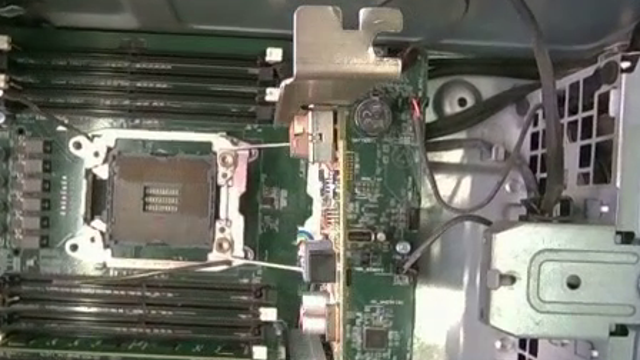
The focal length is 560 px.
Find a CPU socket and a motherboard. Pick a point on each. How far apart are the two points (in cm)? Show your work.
CPU socket: at (166, 200), depth: about 30.9 cm
Motherboard: at (109, 245), depth: about 30.8 cm
Difference in the image plane: about 4.0 cm
Depth difference = 30.9 - 30.8 = 0.1 cm
Straight-line distance = sqrt(difference in the image plane^2 + depth difference^2) = sqrt(4.0^2 + 0.1^2) = 4.0 cm
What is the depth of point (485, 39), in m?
0.299
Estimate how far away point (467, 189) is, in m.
0.328
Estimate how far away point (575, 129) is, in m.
0.275
